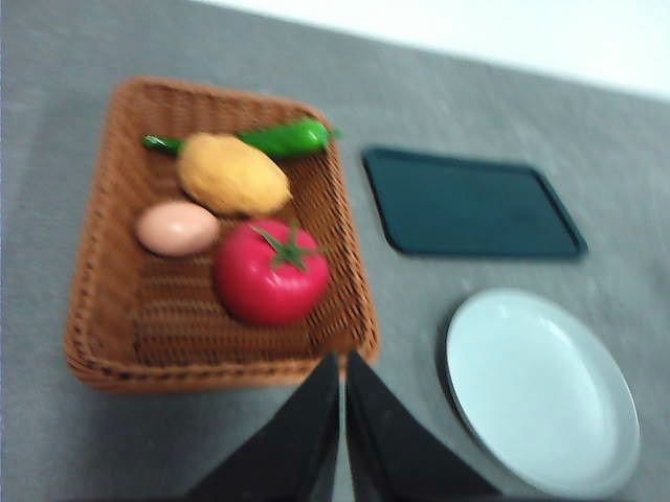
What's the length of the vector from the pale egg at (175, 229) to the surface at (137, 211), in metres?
0.047 m
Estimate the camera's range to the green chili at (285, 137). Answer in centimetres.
43.9 cm
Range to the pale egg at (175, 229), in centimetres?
35.7 cm
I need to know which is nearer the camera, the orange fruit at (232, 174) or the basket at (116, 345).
the basket
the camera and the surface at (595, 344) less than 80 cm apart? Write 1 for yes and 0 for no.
1
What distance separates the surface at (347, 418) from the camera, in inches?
4.6 in
